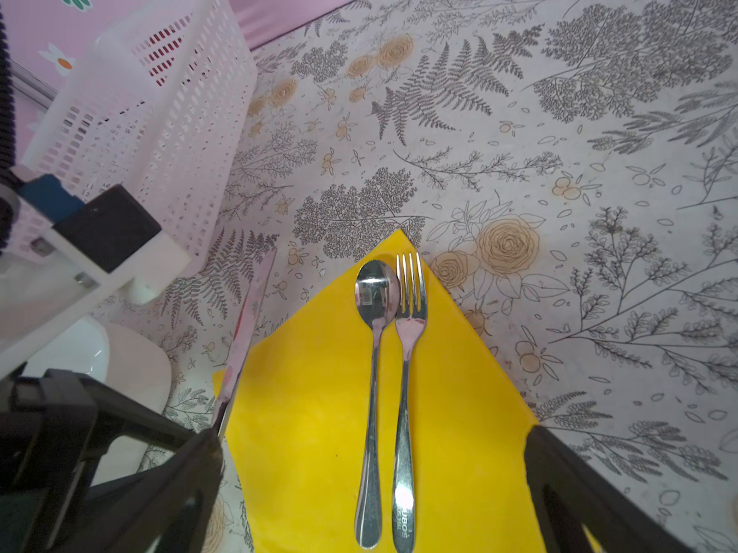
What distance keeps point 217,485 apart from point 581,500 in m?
0.10

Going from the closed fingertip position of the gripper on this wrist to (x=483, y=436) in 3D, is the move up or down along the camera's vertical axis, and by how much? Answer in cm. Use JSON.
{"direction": "down", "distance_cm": 3.6}

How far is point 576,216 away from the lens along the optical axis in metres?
0.20

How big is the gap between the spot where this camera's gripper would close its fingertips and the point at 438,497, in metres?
0.11

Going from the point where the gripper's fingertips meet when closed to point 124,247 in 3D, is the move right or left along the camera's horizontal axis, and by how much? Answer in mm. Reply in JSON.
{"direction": "left", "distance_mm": 110}

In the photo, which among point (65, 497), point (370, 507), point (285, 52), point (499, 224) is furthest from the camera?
point (285, 52)

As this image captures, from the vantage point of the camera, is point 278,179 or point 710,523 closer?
point 710,523

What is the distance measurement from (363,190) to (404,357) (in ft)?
0.47

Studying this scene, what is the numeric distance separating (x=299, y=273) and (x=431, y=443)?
0.537 feet

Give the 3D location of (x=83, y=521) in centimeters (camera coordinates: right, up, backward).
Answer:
(-12.0, -9.7, -13.5)

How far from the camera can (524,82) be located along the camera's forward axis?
0.794 ft

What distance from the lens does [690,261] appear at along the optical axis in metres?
0.16

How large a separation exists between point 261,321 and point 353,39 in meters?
0.32

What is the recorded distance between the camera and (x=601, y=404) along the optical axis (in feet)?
0.53

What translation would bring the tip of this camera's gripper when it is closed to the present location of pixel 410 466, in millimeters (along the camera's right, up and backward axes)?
(24, -56, -89)

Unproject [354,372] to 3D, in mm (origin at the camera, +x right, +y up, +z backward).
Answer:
(-10, -64, -222)

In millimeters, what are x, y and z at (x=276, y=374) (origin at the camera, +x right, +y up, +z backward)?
(-73, -73, -249)

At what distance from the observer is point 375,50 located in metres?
0.33

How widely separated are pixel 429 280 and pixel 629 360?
0.386 feet

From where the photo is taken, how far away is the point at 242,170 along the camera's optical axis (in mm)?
362

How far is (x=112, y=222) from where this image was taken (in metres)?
0.14

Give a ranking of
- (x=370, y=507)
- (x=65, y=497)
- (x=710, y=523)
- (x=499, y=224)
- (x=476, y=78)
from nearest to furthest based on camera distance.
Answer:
(x=65, y=497) → (x=710, y=523) → (x=370, y=507) → (x=499, y=224) → (x=476, y=78)

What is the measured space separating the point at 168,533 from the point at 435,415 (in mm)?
144

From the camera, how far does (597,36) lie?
0.23 m

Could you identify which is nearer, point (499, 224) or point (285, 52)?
point (499, 224)

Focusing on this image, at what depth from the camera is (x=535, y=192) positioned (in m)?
0.21

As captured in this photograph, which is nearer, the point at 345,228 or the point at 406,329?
the point at 406,329
